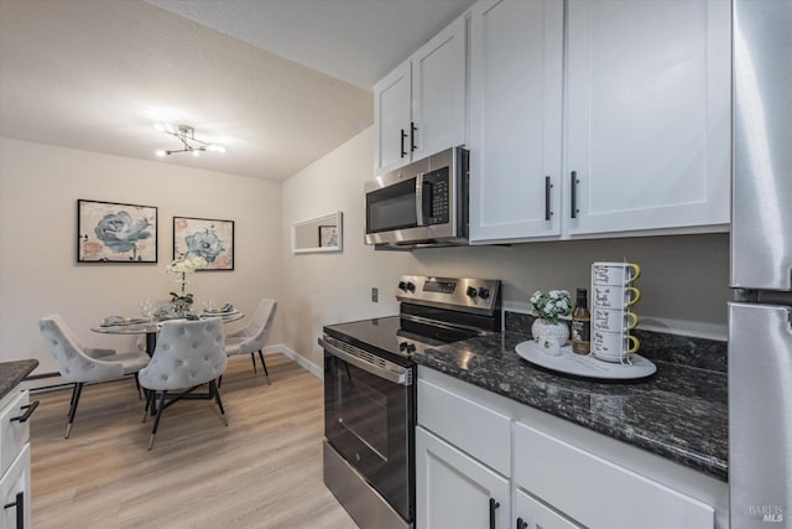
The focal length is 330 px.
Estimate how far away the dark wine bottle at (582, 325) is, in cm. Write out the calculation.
Endpoints: (581, 288), (580, 355)
Physical size ≈ 23.5 cm
Size in the image = √((581 − 580)² + (355 − 288)²) = 67 px
Distance from the camera = focal length × physical size / size in the image = 330 × 23.5 / 67 = 115.7 cm
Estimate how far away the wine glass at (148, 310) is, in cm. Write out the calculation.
Endpoints: (147, 298), (149, 321)
Physical size ≈ 22.9 cm
Size in the image = √((149 − 147)² + (321 − 298)²) = 23 px
Distance from the camera = focal length × physical size / size in the image = 330 × 22.9 / 23 = 328.6 cm
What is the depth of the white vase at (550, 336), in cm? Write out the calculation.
Endpoints: (531, 333), (569, 333)
Physical size ≈ 13.3 cm
Size in the image = 569 − 531 = 38 px
Distance from the camera = focal length × physical size / size in the image = 330 × 13.3 / 38 = 115.5 cm
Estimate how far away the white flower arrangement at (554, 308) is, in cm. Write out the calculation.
Endpoints: (531, 306), (573, 306)
Physical size ≈ 15.1 cm
Size in the image = 573 − 531 = 42 px
Distance from the camera = focal length × physical size / size in the image = 330 × 15.1 / 42 = 118.6 cm
